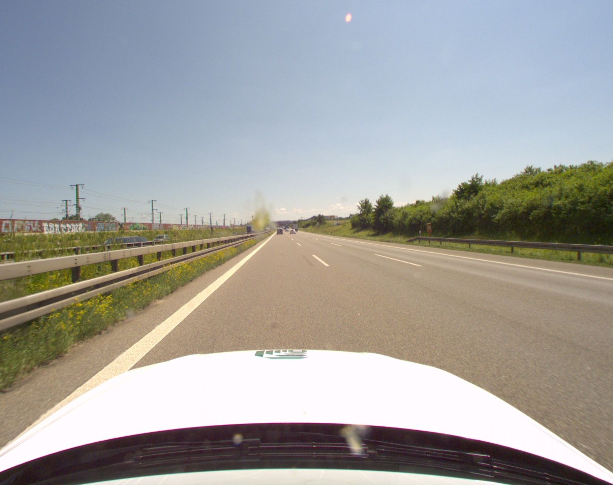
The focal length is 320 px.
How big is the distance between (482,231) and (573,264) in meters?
25.5

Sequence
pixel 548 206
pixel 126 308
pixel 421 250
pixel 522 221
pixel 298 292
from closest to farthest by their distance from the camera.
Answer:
pixel 126 308, pixel 298 292, pixel 421 250, pixel 548 206, pixel 522 221

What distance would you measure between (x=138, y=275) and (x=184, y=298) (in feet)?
3.78

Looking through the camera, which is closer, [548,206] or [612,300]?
[612,300]

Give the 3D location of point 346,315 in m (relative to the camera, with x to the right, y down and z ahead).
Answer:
(0.66, 1.26, 5.80)

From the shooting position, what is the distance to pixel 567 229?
28.0m

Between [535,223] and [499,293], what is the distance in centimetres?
2647

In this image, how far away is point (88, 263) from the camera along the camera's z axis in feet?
17.6

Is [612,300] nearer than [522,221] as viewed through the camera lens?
Yes

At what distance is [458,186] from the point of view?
4291 centimetres

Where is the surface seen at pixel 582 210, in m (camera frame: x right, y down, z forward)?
(18.66, -2.21, 23.79)

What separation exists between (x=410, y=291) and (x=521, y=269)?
21.4 feet

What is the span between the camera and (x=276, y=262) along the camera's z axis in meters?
14.9

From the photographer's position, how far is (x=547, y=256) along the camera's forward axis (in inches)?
644

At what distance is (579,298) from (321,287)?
5465 mm

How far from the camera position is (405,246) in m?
27.6

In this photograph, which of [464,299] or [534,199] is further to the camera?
[534,199]

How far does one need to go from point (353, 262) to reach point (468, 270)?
4.57 meters

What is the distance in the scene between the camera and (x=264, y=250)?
77.4 feet

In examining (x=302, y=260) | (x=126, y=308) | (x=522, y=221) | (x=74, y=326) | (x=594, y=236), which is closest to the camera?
(x=74, y=326)

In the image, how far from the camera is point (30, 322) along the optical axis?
3.92 meters

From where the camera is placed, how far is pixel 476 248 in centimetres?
2199

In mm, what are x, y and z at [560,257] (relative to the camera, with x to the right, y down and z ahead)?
(11250, 640, 15609)
